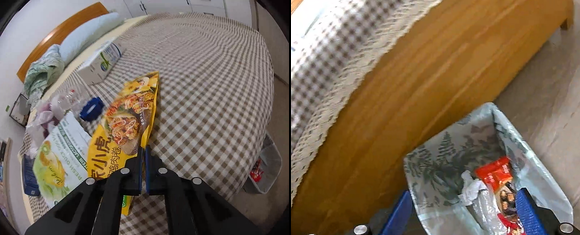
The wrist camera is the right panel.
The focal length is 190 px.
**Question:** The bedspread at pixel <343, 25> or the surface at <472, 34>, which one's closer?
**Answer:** the bedspread at pixel <343, 25>

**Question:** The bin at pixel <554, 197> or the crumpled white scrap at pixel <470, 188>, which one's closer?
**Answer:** the bin

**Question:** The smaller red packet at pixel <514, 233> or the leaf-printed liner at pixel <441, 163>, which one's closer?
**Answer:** the smaller red packet

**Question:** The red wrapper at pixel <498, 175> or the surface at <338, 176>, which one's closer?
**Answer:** the surface at <338, 176>

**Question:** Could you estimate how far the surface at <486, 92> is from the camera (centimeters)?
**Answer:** about 43.9 cm

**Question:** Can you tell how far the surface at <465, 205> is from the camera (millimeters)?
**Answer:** about 388 mm

